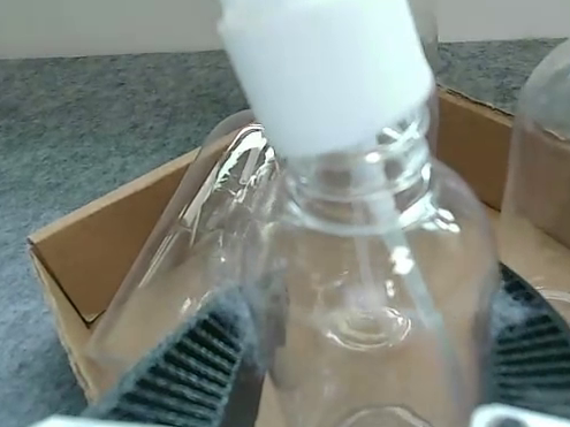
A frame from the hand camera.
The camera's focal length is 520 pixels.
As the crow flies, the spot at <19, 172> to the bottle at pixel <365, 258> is 25.0 centimetres.
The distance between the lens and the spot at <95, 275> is 18.1 centimetres.
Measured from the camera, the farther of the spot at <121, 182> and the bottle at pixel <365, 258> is the spot at <121, 182>.
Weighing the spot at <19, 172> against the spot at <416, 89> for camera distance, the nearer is the spot at <416, 89>.
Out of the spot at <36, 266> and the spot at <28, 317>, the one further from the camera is the spot at <28, 317>.
